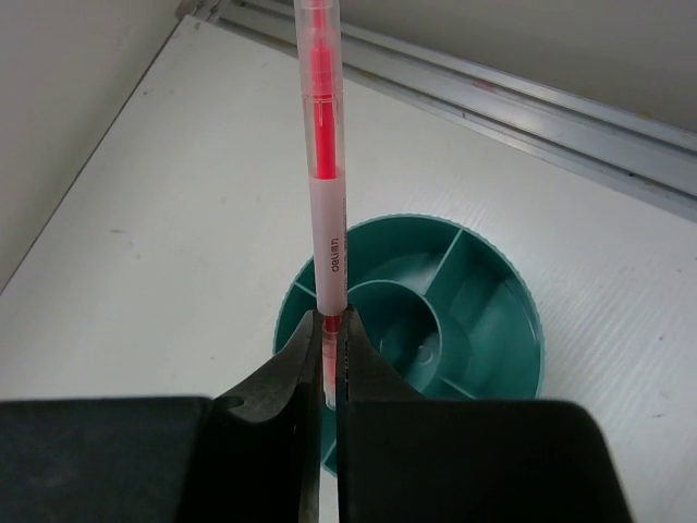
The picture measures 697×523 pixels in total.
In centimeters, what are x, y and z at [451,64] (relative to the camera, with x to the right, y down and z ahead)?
(9.1, -18.0, 38.6)

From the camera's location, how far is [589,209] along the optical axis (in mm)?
293

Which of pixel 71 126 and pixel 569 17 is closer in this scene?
pixel 569 17

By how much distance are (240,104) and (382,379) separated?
430mm

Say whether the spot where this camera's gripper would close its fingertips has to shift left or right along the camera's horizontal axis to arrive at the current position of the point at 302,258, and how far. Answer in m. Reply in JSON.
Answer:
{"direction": "left", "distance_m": 0.037}

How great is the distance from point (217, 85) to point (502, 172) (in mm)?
327

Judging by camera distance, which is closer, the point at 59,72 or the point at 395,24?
the point at 395,24

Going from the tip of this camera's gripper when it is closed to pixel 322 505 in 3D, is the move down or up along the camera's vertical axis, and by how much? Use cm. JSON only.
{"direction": "down", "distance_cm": 3.3}

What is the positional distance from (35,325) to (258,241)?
1.003 feet

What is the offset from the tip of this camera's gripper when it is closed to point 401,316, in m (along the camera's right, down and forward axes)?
(0.037, 0.013, 0.118)

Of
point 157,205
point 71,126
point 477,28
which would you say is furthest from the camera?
point 71,126

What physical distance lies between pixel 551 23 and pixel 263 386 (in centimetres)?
33.2

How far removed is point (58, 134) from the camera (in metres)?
0.51

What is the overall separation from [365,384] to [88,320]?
47.0cm

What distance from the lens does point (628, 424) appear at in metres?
0.26

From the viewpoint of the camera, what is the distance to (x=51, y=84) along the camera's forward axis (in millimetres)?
480

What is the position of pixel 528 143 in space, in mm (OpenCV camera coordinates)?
(143, -97, 343)

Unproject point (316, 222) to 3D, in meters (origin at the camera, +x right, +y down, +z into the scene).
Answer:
(-0.010, -0.012, 0.120)

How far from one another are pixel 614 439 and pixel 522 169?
0.19 m

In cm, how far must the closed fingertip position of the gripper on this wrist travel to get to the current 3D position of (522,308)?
16.0

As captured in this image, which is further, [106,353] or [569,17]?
[106,353]

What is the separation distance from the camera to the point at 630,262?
0.28 m

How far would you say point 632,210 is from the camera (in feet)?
0.93

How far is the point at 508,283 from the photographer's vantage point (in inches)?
10.45

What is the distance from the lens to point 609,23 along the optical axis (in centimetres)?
27.3

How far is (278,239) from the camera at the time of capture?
38.9 centimetres

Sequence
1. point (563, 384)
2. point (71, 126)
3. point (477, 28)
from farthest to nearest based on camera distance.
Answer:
point (71, 126), point (477, 28), point (563, 384)
